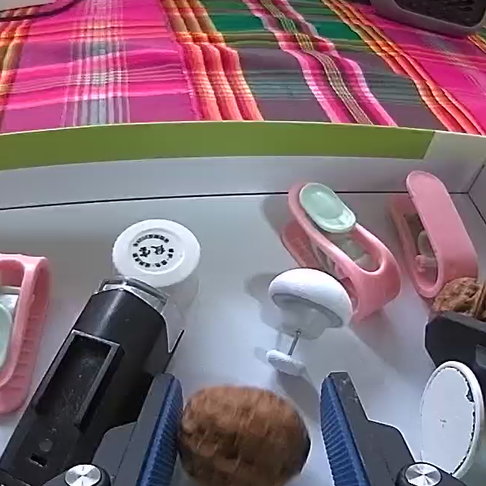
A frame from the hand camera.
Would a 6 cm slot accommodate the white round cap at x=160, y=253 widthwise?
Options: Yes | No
Yes
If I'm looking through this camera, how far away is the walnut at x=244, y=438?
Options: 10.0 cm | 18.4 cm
10.0 cm
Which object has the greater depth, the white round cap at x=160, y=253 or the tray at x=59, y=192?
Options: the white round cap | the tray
the tray
